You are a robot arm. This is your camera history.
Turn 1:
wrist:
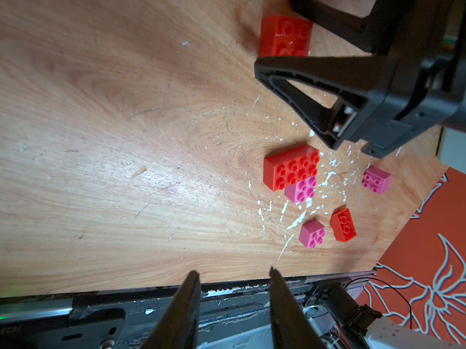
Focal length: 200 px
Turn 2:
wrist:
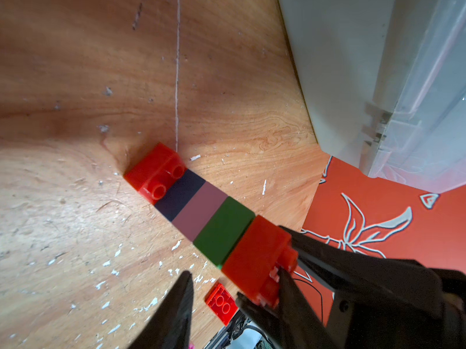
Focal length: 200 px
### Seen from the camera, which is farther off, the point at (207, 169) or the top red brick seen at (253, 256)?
point at (207, 169)

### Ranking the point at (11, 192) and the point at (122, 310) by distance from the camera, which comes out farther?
point at (122, 310)

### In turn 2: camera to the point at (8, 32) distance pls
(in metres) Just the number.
0.067

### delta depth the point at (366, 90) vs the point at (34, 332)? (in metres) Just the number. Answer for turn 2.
0.067

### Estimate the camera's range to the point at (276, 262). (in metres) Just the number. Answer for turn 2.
0.096

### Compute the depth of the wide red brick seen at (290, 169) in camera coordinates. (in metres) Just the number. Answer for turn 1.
0.207

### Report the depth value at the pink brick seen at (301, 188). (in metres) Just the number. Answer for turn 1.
0.230

